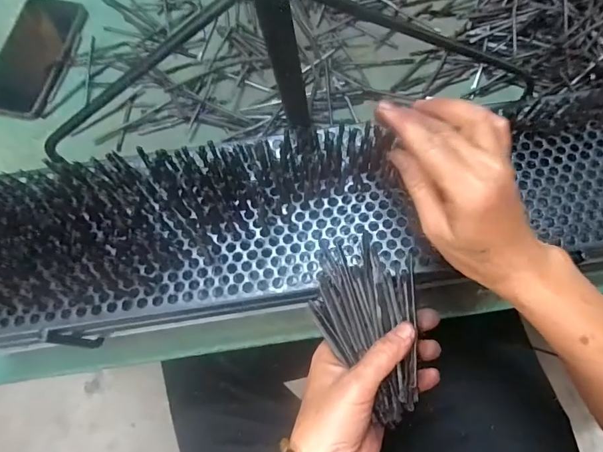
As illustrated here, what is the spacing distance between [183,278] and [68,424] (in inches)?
34.92

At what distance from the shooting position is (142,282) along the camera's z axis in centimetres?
33.3

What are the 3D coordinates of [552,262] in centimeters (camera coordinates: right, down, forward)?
(16.6, 2.5, 24.7)

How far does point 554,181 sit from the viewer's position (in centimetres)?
31.5

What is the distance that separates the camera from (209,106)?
1.576 feet

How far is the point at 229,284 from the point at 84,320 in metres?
0.112

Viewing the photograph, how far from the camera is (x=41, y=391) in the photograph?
98.0 centimetres

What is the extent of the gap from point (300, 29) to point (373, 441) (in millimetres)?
458

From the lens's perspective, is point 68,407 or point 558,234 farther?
point 68,407

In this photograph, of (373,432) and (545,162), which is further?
(545,162)

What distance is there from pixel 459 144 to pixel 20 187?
340 millimetres

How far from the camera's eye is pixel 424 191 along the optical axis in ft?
0.853

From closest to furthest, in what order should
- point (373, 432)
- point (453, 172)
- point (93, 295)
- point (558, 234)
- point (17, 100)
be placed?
point (453, 172) < point (373, 432) < point (558, 234) < point (93, 295) < point (17, 100)

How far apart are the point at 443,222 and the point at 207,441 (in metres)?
0.382

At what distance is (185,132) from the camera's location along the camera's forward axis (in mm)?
469

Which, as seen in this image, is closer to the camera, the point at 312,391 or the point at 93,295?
the point at 312,391

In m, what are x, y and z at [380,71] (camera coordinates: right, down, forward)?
(0.096, -0.182, 0.474)

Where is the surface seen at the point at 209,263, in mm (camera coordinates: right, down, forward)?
(-72, 31, 331)

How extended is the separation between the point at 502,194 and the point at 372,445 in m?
0.189

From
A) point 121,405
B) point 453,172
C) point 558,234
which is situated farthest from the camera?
point 121,405

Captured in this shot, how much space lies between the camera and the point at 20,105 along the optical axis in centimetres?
50.0

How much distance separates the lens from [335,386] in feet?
0.856

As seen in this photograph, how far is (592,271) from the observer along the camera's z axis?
1.175ft
